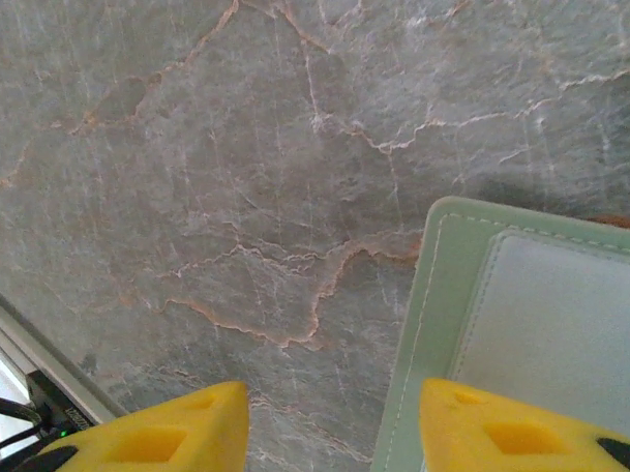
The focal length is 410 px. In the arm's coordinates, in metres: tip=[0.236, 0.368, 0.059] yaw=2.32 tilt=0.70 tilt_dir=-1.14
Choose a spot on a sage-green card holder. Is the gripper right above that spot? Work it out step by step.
Sage-green card holder: at (534, 304)
Where the gripper would land: (395, 347)
Error right in the picture ≈ 0.033 m
Error up in the picture ≈ 0.021 m
Picture right, in the arm's axes = (cos(yaw), sin(yaw)) = (cos(2.32), sin(2.32)) = (-0.681, 0.732)
Picture up, in the arm's axes = (-sin(yaw), cos(yaw)) = (-0.732, -0.681)
Move = error right · picture right + error up · picture up = 0.033 · (-0.681, 0.732) + 0.021 · (-0.732, -0.681) = (-0.038, 0.010) m
New position = tip + move = (0.236, 0.368) + (-0.038, 0.010) = (0.198, 0.378) m
Distance to move = √((-0.038)² + 0.010²) = 0.039 m
Lined up (within 0.02 m)? 0.039 ≥ 0.02, so no
